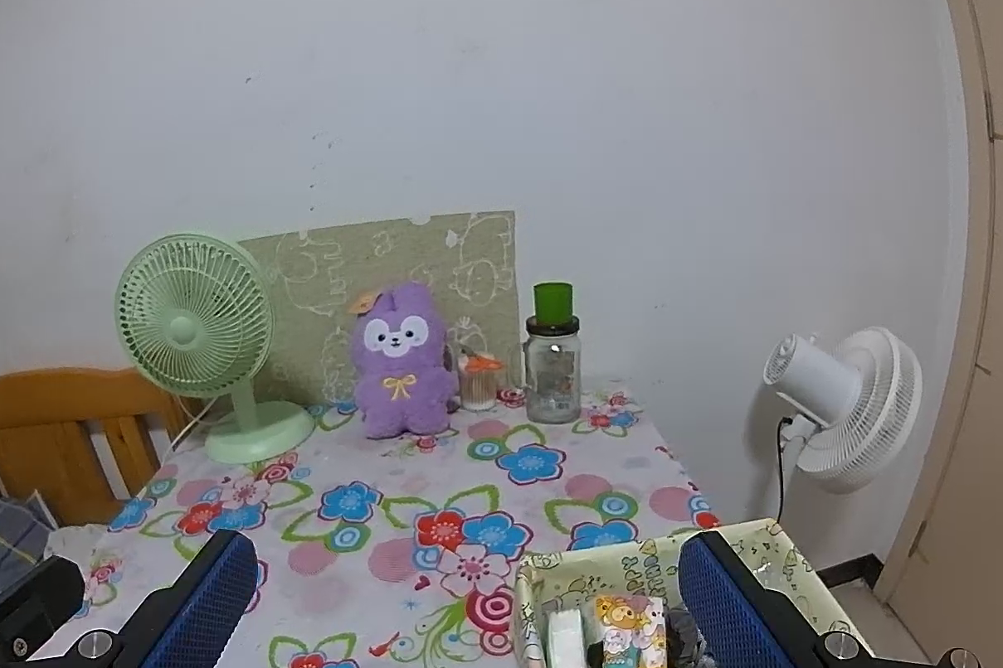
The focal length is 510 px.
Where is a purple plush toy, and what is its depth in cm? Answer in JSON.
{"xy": [403, 384], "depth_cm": 68.2}
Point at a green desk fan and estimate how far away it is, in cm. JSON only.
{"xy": [191, 298], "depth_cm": 52.7}
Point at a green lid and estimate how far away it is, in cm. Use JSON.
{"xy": [551, 295], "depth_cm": 64.4}
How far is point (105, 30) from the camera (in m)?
0.55
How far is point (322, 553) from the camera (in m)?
0.48
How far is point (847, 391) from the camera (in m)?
0.64
